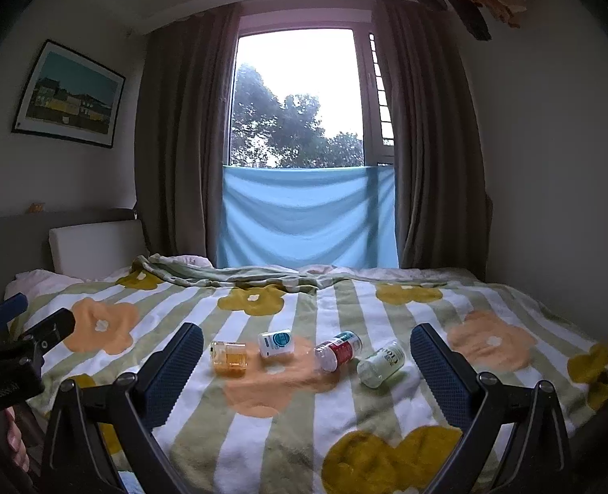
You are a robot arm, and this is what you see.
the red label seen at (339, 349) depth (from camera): 48cm.
